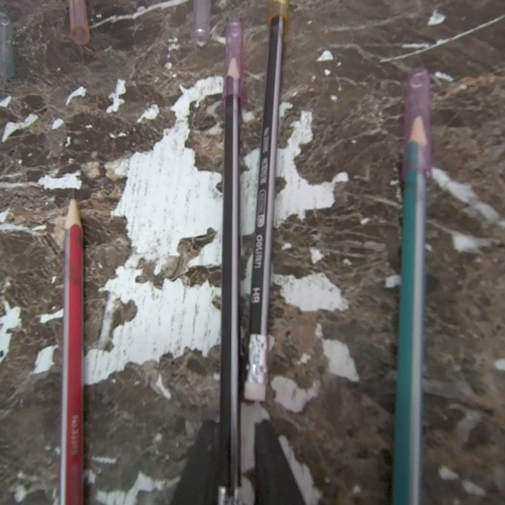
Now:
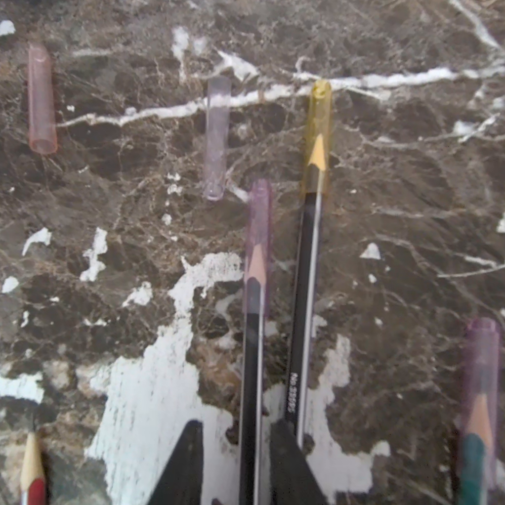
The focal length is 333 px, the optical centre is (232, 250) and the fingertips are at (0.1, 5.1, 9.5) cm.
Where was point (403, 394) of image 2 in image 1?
[356, 139]
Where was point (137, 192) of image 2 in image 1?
[146, 54]
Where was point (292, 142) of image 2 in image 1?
[261, 2]
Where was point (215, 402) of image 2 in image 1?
[208, 168]
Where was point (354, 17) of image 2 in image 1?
out of view
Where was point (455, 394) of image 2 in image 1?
[400, 133]
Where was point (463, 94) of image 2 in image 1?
out of view
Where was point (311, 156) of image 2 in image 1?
out of view
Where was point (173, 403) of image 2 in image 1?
[176, 174]
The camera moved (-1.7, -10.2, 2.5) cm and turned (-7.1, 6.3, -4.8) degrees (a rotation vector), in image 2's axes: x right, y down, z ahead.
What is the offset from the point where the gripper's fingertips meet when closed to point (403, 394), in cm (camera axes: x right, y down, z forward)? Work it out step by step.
Same point in image 1: (356, 139)
Lens distortion: small
Corrected for the turn = (356, 139) rotated by (7.1, -6.3, 4.8) degrees = (331, 106)
Disparity in y = 106 - 394 = -288 px
Pixels from centre = 106 - 250 = -144 px
Depth = (focal length · move down - pixels from centre · move ahead) / disparity = (333 · (-10.2) - (-144) · 2.5) / (-288) = (-3396.6 - (-360)) / (-288) = -3036.6 / (-288) = 10.5 cm
Right of the camera ≈ 5.4 cm
Down from the camera ≈ 4.3 cm
From the fingertips = (right, down, depth) - fingertips = (5.4, 4.3, 10.5) - (0.1, 5.1, 9.5) = (5.3, -0.8, 1.0) cm
Between the fingers? no
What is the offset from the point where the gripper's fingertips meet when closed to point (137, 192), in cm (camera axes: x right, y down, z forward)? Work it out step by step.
Same point in image 1: (146, 54)
Lens distortion: small
Corrected for the turn = (146, 54) rotated by (7.1, -6.3, 4.8) degrees = (117, -24)
Disparity in y = -24 - 192 = -216 px
Pixels from centre = -24 - 250 = -274 px
Depth = (focal length · move down - pixels from centre · move ahead) / disparity = (333 · (-10.2) - (-274) · 2.5) / (-216) = (-3396.6 - (-685)) / (-216) = -2711.6 / (-216) = 12.6 cm
Right of the camera ≈ -3.6 cm
Down from the camera ≈ -2.0 cm
From the fingertips = (right, down, depth) - fingertips = (-3.6, -2.0, 12.6) - (0.1, 5.1, 9.5) = (-3.7, -7.1, 3.1) cm
Between the fingers? no
